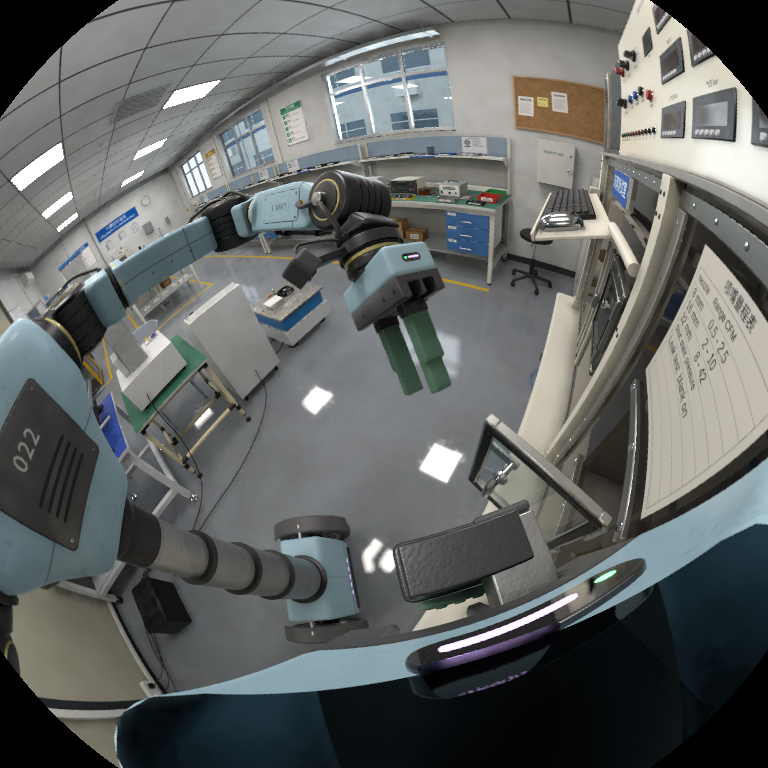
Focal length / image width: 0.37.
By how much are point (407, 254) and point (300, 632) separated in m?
1.189

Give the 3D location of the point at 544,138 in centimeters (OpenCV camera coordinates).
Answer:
(152.2, -232.7, 162.6)

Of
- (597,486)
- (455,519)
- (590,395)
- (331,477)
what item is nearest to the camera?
(590,395)

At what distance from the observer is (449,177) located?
99.05 inches

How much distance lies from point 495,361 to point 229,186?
20.316 feet

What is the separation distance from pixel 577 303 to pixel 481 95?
252.5cm

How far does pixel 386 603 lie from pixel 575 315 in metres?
1.557

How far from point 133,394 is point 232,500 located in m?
0.871

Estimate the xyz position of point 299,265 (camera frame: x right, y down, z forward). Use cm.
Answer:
(-6.7, -9.4, 20.3)

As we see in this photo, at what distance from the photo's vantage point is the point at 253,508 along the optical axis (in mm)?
1431

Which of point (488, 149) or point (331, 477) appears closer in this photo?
point (331, 477)

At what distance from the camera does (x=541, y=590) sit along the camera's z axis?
25 millimetres

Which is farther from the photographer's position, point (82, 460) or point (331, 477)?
point (331, 477)

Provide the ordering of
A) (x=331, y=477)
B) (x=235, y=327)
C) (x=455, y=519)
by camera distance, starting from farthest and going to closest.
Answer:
1. (x=235, y=327)
2. (x=331, y=477)
3. (x=455, y=519)

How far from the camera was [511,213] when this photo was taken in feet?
8.050

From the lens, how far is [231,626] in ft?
3.129

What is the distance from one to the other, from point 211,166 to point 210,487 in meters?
6.615

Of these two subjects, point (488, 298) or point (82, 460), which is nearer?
point (82, 460)

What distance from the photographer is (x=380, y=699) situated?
1.7 centimetres

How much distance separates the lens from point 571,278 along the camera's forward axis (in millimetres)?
2517

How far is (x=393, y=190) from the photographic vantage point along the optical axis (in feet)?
8.233

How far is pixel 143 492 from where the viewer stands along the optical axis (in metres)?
1.541

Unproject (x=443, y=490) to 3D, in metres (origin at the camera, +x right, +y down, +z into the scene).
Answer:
(0.311, 0.556, 1.377)
